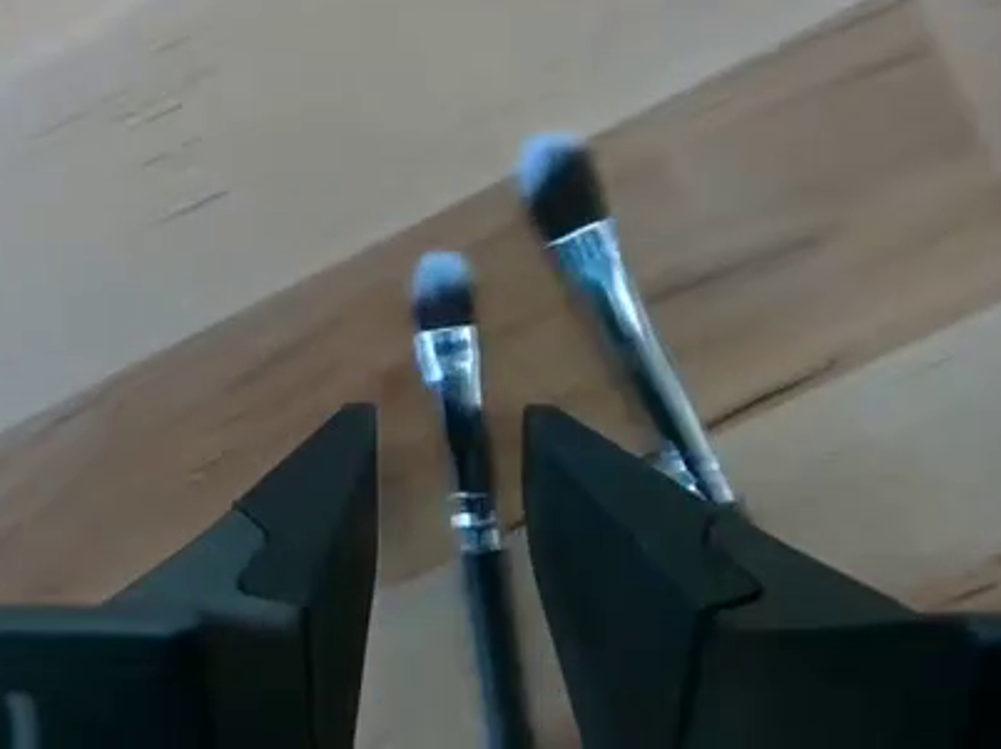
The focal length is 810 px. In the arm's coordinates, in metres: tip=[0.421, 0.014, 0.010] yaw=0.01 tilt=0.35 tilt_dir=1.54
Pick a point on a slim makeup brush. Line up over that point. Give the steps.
Slim makeup brush: pixel (444, 287)
Where the gripper would land: (459, 445)
Gap right in the image ≈ -0.002 m
Gap up in the image ≈ 0.022 m
Image right, in the arm's axes = (cos(yaw), sin(yaw)) = (cos(0.01), sin(0.01)) = (1.000, 0.010)
Image up, in the arm's axes = (-sin(yaw), cos(yaw)) = (-0.010, 1.000)
Move = gap right · image right + gap up · image up = -0.002 · (1.000, 0.010) + 0.022 · (-0.010, 1.000) = (-0.002, 0.022) m
Target = tip + move = (0.421, 0.014) + (-0.002, 0.022) = (0.419, 0.036) m
Distance to move = √((-0.002)² + 0.022²) = 0.022 m
Lined up already (within 0.02 m)? 0.022 ≥ 0.02, so no
